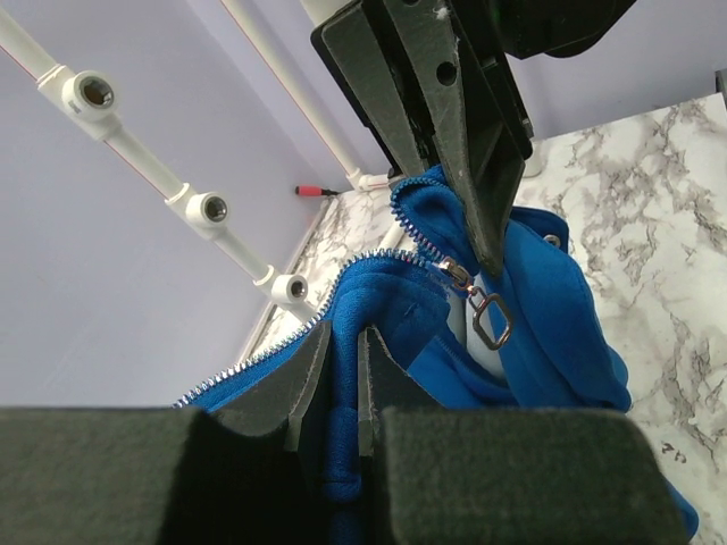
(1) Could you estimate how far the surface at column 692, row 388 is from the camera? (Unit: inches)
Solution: 15.9 in.
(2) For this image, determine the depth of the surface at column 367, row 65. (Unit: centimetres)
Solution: 18.7 cm.
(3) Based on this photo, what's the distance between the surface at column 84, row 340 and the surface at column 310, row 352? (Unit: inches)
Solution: 24.8 in.
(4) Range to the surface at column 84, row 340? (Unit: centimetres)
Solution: 61.3 cm.
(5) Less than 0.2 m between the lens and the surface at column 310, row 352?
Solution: Yes.
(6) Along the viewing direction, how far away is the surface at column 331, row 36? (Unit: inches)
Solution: 7.4 in.
